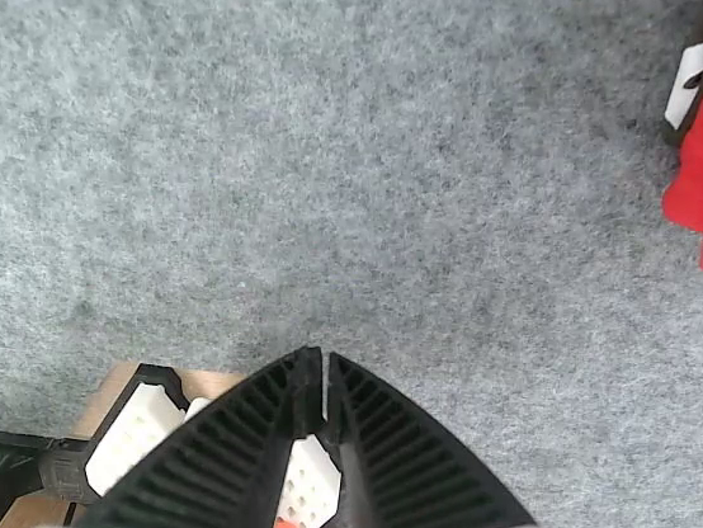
Please tell me the depth of the wooden tabletop near (102, 400) as seen from the camera. (in inches)
=> 9.9
The surface at (503, 312) and the surface at (473, 437): which of them is farther from the lens?
=> surface at (473, 437)
How far is the wooden tabletop near (102, 400) located from the surface at (633, 255), in inches?
=> 8.7
Estimate the depth separation of the surface at (47, 303) relative to the surface at (419, 470). (in inches)
=> 5.2
I need the actual distance from the surface at (473, 437) to the surface at (292, 286), not the on-screen one. (in inches)
=> 4.0
